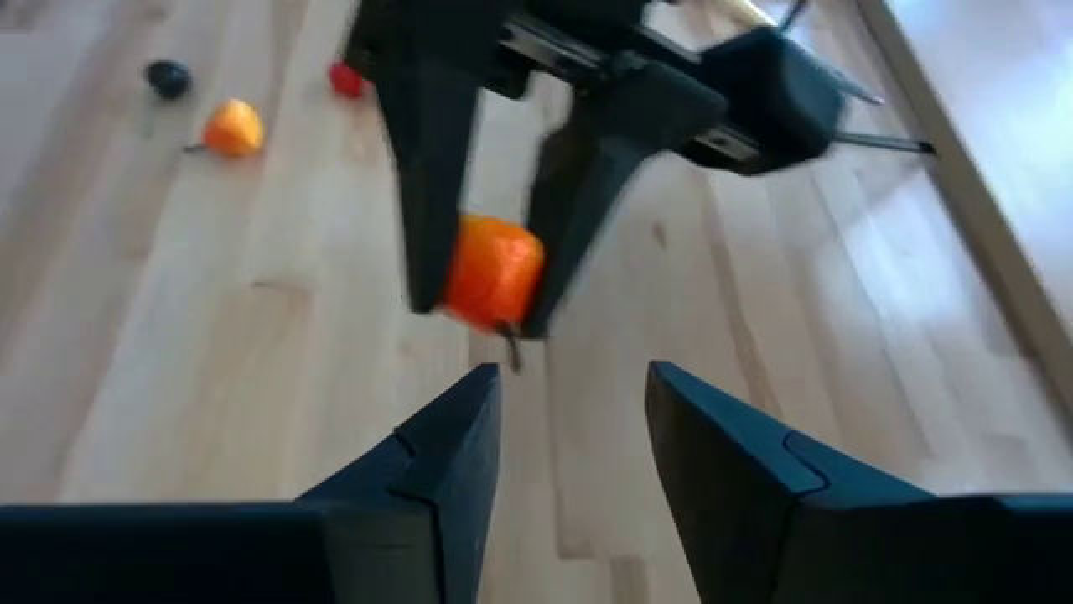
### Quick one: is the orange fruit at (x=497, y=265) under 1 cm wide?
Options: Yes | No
No

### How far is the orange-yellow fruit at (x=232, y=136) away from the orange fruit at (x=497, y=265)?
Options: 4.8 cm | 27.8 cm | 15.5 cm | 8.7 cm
27.8 cm

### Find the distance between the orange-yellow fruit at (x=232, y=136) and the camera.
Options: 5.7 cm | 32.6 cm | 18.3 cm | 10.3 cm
32.6 cm

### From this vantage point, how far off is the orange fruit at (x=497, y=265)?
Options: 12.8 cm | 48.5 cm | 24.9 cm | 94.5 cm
12.8 cm

